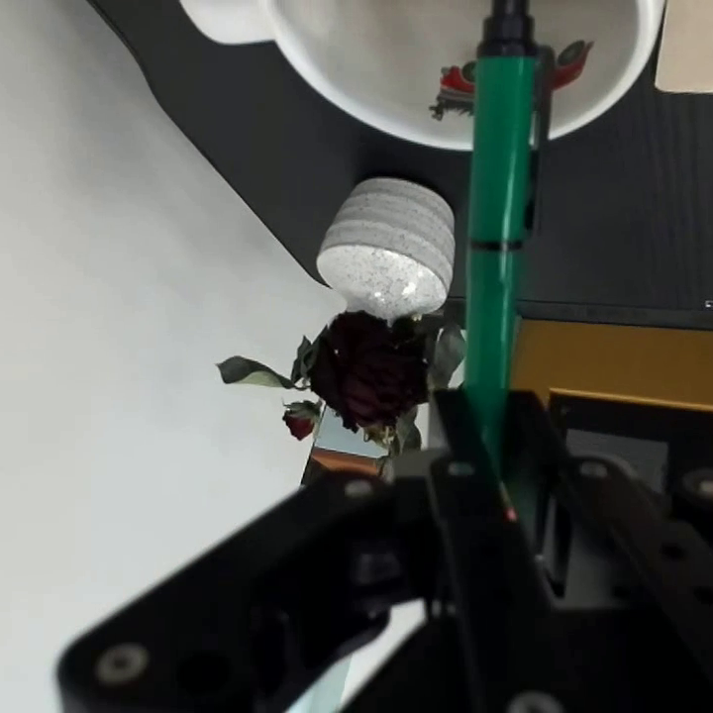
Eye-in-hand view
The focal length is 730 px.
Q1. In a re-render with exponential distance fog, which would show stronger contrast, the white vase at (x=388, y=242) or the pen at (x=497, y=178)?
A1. The pen

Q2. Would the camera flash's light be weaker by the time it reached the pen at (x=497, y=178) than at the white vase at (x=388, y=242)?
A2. No

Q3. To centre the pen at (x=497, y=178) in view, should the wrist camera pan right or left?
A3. Right

